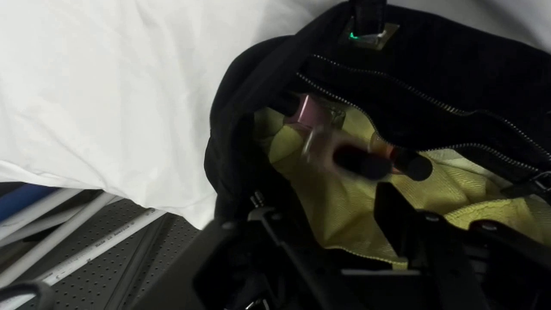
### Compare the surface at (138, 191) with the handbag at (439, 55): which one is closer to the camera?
The handbag at (439, 55).

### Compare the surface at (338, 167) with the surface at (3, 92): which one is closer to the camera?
The surface at (338, 167).

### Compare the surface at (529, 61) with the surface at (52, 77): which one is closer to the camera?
The surface at (529, 61).

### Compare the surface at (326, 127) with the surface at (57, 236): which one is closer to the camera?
The surface at (326, 127).

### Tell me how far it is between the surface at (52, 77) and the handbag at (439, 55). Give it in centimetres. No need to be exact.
36 cm.

